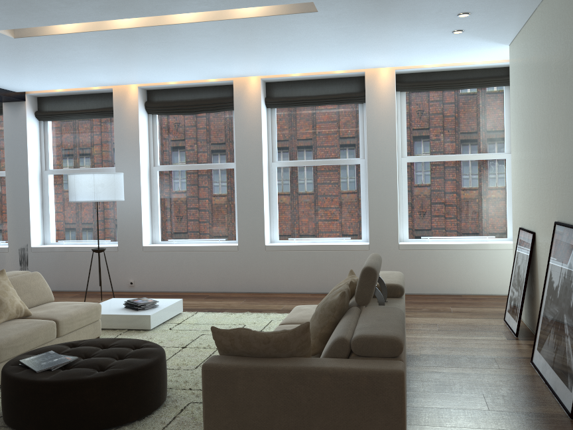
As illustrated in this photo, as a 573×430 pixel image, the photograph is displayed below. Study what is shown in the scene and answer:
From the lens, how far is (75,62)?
6814 mm

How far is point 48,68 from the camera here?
7.10 metres

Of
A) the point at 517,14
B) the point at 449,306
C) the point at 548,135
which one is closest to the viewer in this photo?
the point at 548,135

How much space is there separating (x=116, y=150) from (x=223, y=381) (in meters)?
6.36

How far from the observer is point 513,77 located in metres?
6.37

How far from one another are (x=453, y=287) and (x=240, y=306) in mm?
2807

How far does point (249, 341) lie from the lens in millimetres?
2991

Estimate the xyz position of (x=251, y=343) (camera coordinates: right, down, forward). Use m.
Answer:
(-0.18, 0.65, 2.99)

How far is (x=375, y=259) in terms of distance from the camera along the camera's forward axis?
4164mm

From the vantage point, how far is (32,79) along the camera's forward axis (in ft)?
25.4

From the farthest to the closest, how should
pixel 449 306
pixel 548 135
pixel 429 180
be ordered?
pixel 429 180 > pixel 449 306 > pixel 548 135

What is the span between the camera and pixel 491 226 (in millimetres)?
7961

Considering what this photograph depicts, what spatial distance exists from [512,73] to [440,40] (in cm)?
92

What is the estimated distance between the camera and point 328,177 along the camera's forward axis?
8.37 meters

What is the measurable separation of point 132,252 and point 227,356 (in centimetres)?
591

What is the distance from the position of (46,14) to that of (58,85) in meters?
3.45

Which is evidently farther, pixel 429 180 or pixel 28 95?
pixel 28 95

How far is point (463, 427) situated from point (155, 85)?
6549 millimetres

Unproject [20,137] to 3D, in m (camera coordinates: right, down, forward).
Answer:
(-4.04, -1.19, 8.93)

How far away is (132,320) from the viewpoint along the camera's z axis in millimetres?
6155

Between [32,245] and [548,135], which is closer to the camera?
[548,135]

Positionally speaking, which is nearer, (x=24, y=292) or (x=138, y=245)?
(x=24, y=292)

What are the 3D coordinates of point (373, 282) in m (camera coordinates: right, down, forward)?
(0.56, 0.43, 3.77)
